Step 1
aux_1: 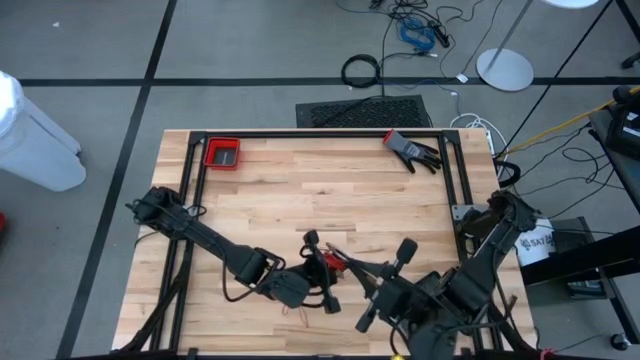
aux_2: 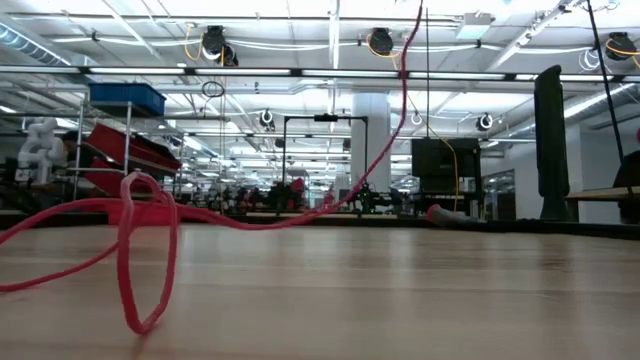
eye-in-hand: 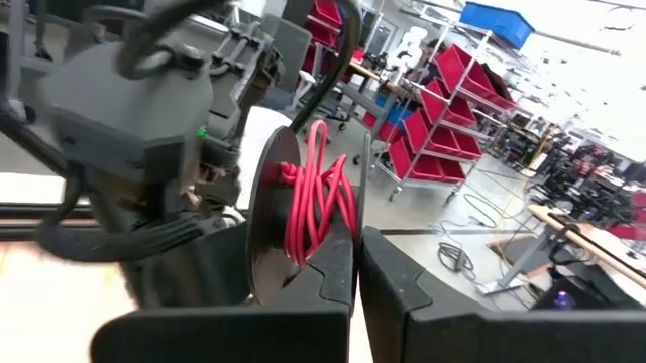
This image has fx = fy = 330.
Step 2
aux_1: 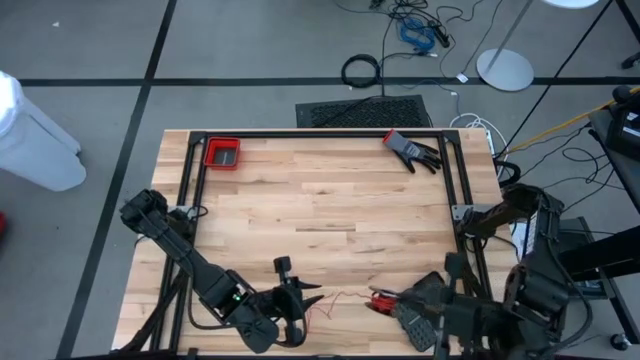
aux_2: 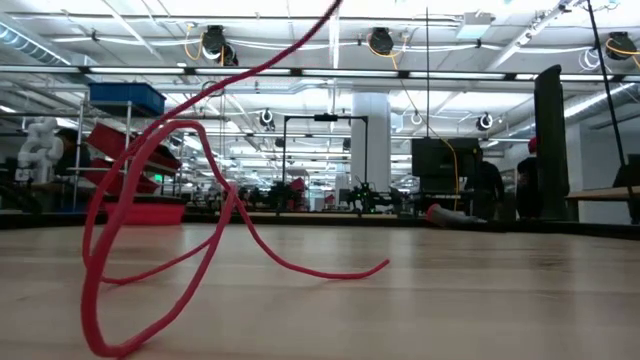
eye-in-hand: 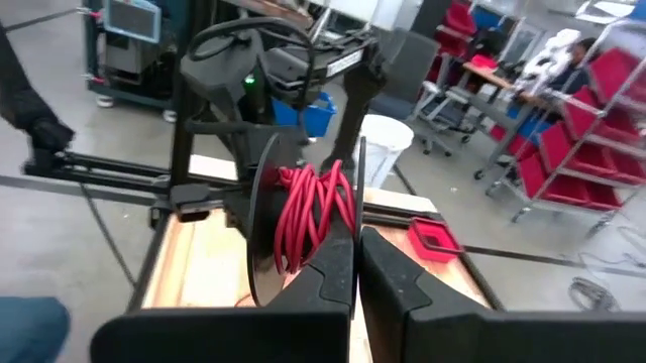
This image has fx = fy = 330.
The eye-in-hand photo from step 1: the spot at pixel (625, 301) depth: 199.0 centimetres
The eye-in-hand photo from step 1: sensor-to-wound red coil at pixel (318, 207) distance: 11.9 centimetres
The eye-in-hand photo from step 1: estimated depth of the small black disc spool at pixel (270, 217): 12.4 centimetres
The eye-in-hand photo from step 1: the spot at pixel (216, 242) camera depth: 16.0 centimetres
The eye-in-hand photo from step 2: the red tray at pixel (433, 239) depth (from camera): 87.9 centimetres
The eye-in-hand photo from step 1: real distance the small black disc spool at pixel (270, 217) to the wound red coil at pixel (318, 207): 1.9 centimetres
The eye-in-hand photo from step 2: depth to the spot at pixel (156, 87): 247.3 centimetres
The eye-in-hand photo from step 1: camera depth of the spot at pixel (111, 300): 48.4 centimetres
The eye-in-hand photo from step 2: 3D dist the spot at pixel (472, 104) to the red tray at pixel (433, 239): 310.6 centimetres
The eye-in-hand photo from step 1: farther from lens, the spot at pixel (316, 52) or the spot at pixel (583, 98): The spot at pixel (583, 98)
